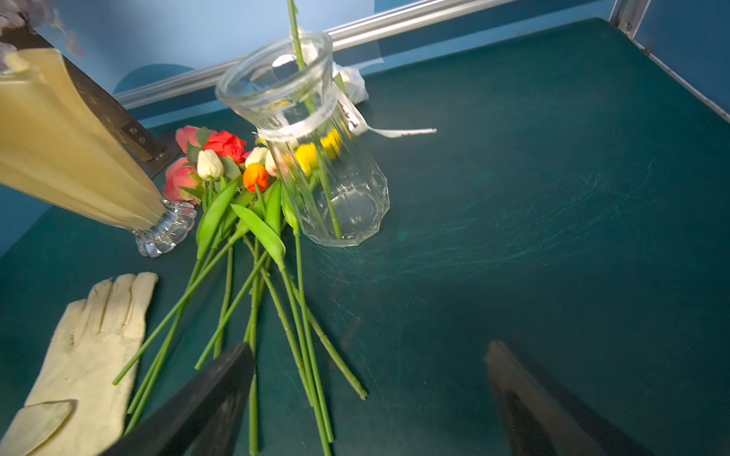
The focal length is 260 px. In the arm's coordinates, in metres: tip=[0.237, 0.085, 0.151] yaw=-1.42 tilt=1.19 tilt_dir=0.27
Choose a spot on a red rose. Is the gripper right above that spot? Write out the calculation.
Red rose: pixel (226, 144)
Where the gripper would land: (414, 410)
Gap right in the image ≈ -0.258 m
Gap up in the image ≈ 0.327 m
Image right, in the arm's axes = (cos(yaw), sin(yaw)) = (cos(-1.42), sin(-1.42)) = (0.150, -0.989)
Image up, in the arm's axes = (-sin(yaw), cos(yaw)) = (0.989, 0.150)
Move = gap right · image right + gap up · image up = -0.258 · (0.150, -0.989) + 0.327 · (0.989, 0.150) = (0.285, 0.304) m
Goal = tip + move = (0.237, 0.085) + (0.285, 0.304) = (0.522, 0.389) m
Length of the move = √(0.285² + 0.304²) = 0.417 m
Lined up (within 0.02 m)? 0.417 ≥ 0.02, so no
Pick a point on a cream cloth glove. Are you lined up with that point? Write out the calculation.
Cream cloth glove: pixel (69, 420)
Where the gripper would land: (414, 410)
Gap right in the image ≈ -0.349 m
Gap up in the image ≈ -0.005 m
Image right, in the arm's axes = (cos(yaw), sin(yaw)) = (cos(-1.42), sin(-1.42)) = (0.150, -0.989)
Image up, in the arm's axes = (-sin(yaw), cos(yaw)) = (0.989, 0.150)
Move = gap right · image right + gap up · image up = -0.349 · (0.150, -0.989) + (-0.005) · (0.989, 0.150) = (-0.057, 0.344) m
Goal = tip + move = (0.237, 0.085) + (-0.057, 0.344) = (0.180, 0.429) m
Length of the move = √((-0.057)² + 0.344²) = 0.349 m
Lined up (within 0.02 m)? 0.349 ≥ 0.02, so no
